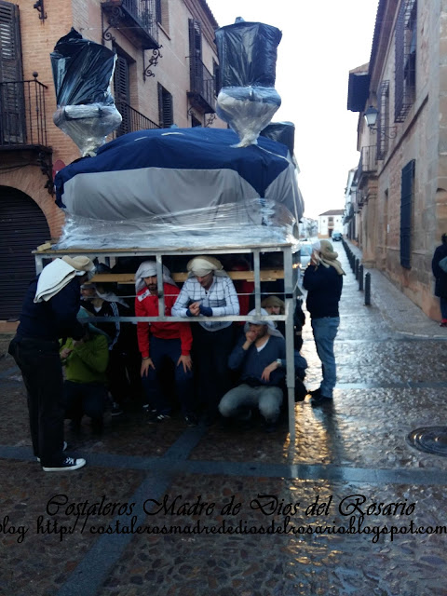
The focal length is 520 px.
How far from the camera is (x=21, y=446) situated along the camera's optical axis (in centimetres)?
480

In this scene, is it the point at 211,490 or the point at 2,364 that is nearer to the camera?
the point at 211,490

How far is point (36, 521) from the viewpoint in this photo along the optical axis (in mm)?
3484

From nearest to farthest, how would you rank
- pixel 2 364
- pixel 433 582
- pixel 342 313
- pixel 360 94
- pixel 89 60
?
pixel 433 582
pixel 89 60
pixel 2 364
pixel 342 313
pixel 360 94

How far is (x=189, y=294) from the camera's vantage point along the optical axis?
4828 millimetres

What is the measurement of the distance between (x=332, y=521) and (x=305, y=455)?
3.20ft

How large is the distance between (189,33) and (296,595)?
1968 centimetres

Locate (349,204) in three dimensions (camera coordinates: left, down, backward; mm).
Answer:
(-13962, -10355, -57906)

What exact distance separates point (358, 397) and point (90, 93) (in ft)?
15.0

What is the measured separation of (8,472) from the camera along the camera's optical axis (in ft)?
13.9

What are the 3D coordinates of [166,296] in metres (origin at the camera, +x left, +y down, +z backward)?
(0.55, -0.01, -5.00)

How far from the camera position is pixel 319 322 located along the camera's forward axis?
5.49m

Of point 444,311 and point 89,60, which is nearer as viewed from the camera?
point 89,60

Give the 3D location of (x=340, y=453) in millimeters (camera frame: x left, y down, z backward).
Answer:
(-972, 1289, -4352)

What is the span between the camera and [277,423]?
5.02 m

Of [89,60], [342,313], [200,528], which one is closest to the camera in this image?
[200,528]

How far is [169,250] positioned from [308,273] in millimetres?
1695

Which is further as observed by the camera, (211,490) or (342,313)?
(342,313)

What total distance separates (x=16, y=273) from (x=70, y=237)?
737cm

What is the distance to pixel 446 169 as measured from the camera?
31.7 feet

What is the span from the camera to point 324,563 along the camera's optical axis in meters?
2.93

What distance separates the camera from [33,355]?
403 cm

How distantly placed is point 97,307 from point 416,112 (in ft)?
31.4
